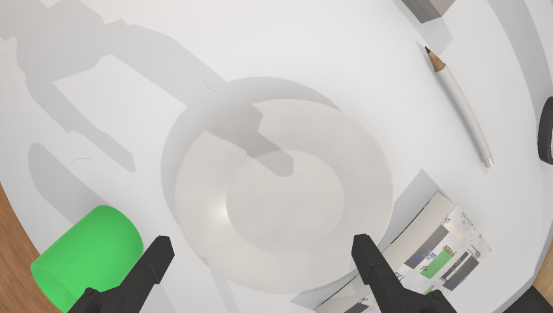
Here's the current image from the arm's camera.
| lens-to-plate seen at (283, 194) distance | 0.161 m. |
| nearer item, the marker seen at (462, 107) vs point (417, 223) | The marker seen at (462, 107). |
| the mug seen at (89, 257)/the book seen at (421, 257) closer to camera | The mug. |
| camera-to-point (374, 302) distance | 0.168 m. |
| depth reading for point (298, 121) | 0.136 m. |
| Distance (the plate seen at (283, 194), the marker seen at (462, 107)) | 0.156 m. |
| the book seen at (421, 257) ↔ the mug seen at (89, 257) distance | 0.259 m. |
